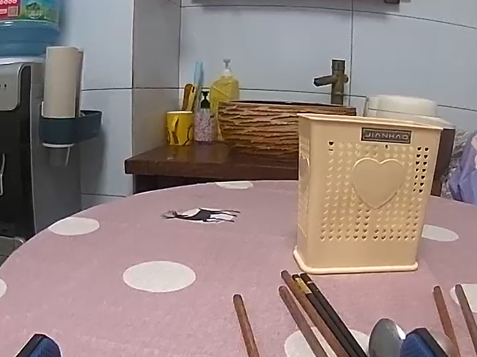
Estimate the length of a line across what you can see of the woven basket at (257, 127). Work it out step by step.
Real size ≈ 13.3 cm
Edge pixels: (286, 155), (287, 102)
Size in the image = √((287 − 286)² + (155 − 102)²) = 53 px
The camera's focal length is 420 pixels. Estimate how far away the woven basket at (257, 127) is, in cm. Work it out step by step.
Depth = focal length × real size ÷ size in the image = 420 × 13.3 ÷ 53 = 105.4 cm
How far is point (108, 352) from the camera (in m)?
0.28
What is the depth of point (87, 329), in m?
0.30
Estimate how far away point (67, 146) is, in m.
0.92
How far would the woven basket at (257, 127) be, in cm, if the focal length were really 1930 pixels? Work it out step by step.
Depth = focal length × real size ÷ size in the image = 1930 × 13.3 ÷ 53 = 484.3 cm
